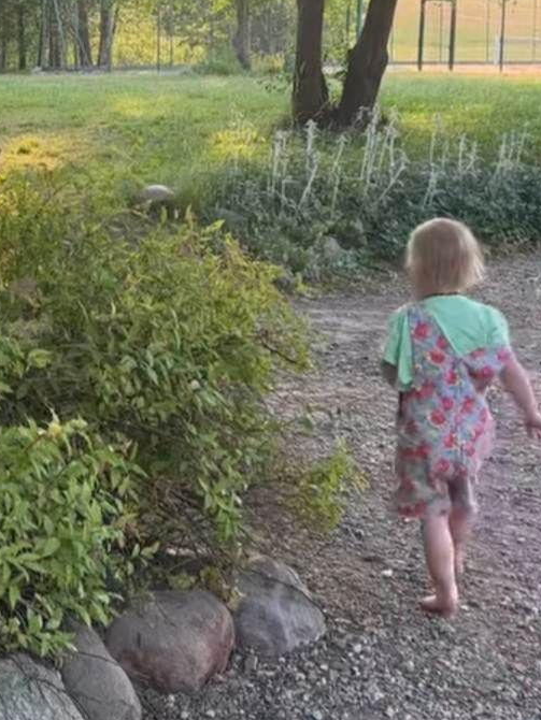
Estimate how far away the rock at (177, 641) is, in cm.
333.2
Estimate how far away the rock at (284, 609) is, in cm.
361.9
